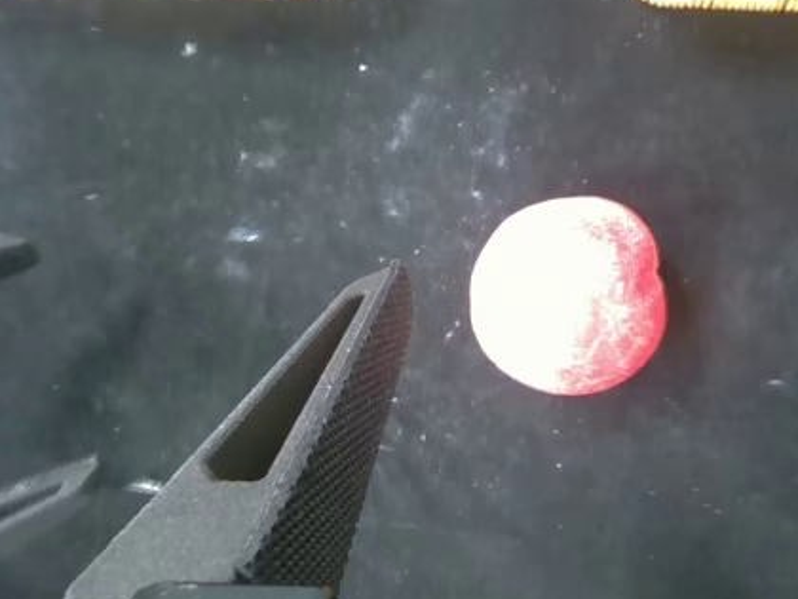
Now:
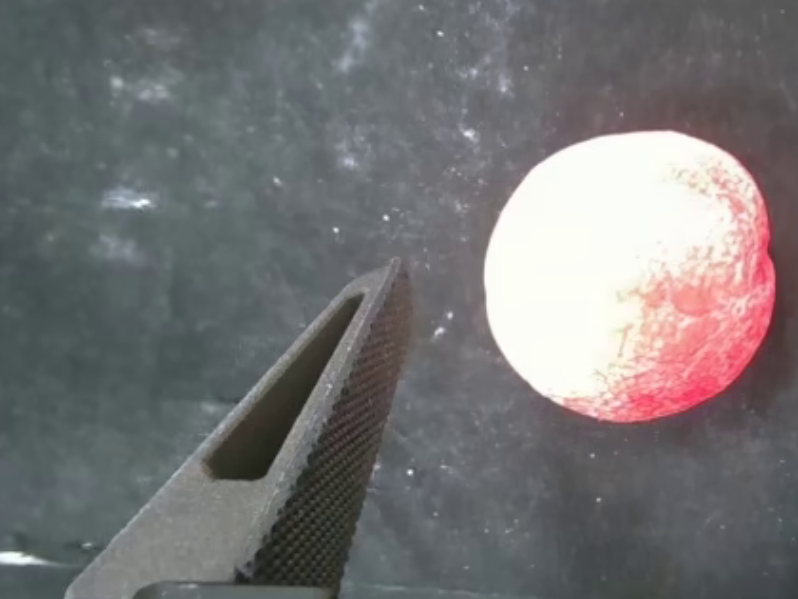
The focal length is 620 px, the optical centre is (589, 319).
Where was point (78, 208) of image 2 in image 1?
[211, 241]
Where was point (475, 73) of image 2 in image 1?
[482, 152]
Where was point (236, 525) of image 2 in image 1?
on the gripper
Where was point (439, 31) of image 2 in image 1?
[459, 123]
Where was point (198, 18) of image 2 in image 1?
[299, 113]
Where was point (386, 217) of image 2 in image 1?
[417, 251]
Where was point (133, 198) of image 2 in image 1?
[247, 235]
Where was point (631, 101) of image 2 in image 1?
[591, 173]
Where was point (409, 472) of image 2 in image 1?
[422, 438]
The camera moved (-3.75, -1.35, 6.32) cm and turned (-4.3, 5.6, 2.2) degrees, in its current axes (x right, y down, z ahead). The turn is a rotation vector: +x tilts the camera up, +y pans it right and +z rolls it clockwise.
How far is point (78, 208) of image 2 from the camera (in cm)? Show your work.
In image 1: (211, 241)
Lens distortion: small
Without the rotation = (211, 241) rotated by (4.3, -5.6, -2.2) degrees = (113, 203)
Shift in x = 113 − 78 = 35 px
Pixels from centre = 113 − 589 = -476 px
Depth = (focal length × move right − pixels from centre × move ahead) / shift = (620 × (-3.75) − (-476) × 6.32) / 35 = (-2325 − (-3008.32)) / 35 = 683.32 / 35 = 19.5 cm
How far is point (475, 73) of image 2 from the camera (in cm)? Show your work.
In image 1: (482, 152)
Lens distortion: small
Without the rotation = (482, 152) rotated by (4.3, -5.6, -2.2) degrees = (407, 102)
Shift in x = 407 − 475 = -68 px
Pixels from centre = 407 − 589 = -182 px
Depth = (focal length × move right − pixels from centre × move ahead) / shift = (620 × (-3.75) − (-182) × 6.32) / (-68) = (-2325 − (-1150.24)) / (-68) = -1174.76 / (-68) = 17.3 cm
